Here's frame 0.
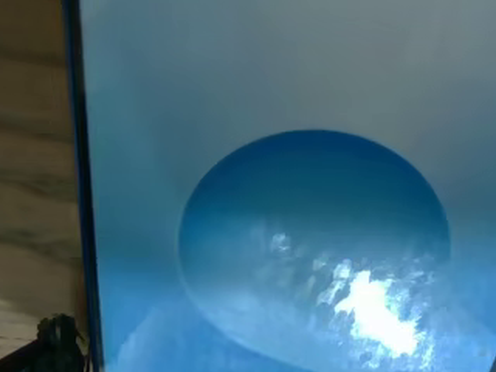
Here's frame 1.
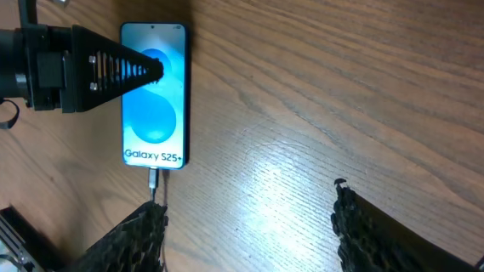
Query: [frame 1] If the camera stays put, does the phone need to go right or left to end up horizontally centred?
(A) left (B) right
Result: (B)
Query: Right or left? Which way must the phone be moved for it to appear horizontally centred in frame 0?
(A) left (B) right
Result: (A)
